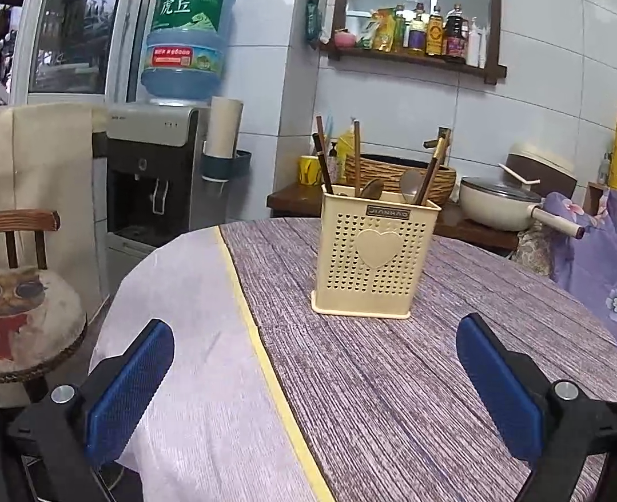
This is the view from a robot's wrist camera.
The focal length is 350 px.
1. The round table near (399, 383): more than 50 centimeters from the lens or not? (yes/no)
No.
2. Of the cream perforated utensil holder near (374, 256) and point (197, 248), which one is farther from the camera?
Point (197, 248).
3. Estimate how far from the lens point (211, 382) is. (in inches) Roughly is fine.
Approx. 12 inches.
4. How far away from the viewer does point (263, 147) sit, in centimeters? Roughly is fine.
Approx. 109 centimeters.
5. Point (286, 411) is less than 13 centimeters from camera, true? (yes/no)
No.
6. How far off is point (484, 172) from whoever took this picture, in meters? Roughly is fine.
Approx. 1.30 meters.
